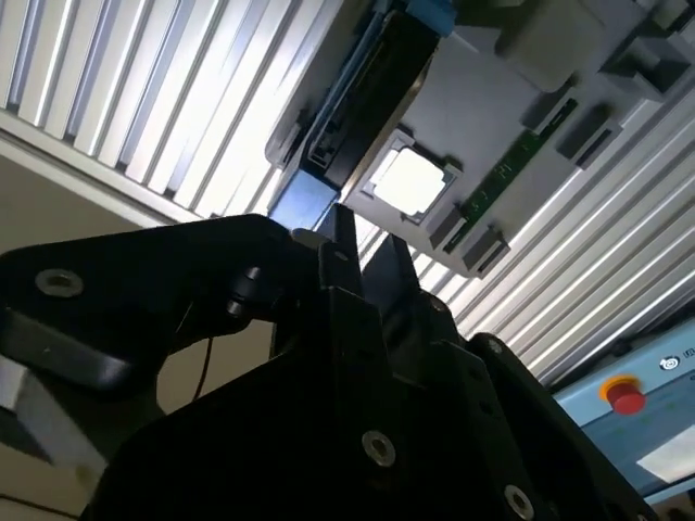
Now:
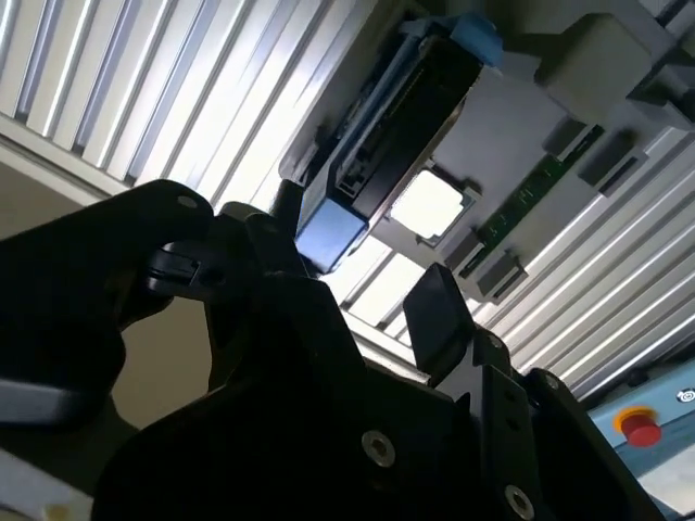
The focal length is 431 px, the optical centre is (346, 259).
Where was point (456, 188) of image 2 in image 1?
[437, 165]
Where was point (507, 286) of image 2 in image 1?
[491, 260]
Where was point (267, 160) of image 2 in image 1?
[253, 143]
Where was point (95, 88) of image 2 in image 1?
[83, 77]
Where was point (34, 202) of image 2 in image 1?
[29, 191]
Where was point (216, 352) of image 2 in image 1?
on the gripper
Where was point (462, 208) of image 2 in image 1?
[444, 185]
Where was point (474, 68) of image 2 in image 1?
[431, 40]
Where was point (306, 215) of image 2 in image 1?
[282, 187]
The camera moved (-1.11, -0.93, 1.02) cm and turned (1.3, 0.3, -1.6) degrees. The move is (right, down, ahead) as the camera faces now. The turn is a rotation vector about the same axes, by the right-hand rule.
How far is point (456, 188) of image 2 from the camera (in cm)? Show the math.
Match in image 1: (437, 165)
Lens distortion: small
With the camera's turn undone = (437, 165) rotated by (-1.3, -0.3, 1.6) degrees = (437, 178)
Parallax in x = 437 - 456 = -19 px
Pixels from centre = 437 - 346 = 91 px
Depth = (focal length × move right - pixels from centre × move ahead) / parallax = (431 × (-1.11) - 91 × 1.02) / (-19) = (-478.41 - 92.82) / (-19) = -571.23 / (-19) = 30.1 cm
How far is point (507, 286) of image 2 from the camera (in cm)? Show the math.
Match in image 1: (491, 260)
Lens distortion: small
With the camera's turn undone = (491, 260) rotated by (-1.3, -0.3, 1.6) degrees = (488, 274)
Parallax in x = 488 - 507 = -19 px
Pixels from centre = 488 - 346 = 142 px
Depth = (focal length × move right - pixels from centre × move ahead) / parallax = (431 × (-1.11) - 142 × 1.02) / (-19) = (-478.41 - 144.84) / (-19) = -623.25 / (-19) = 32.8 cm
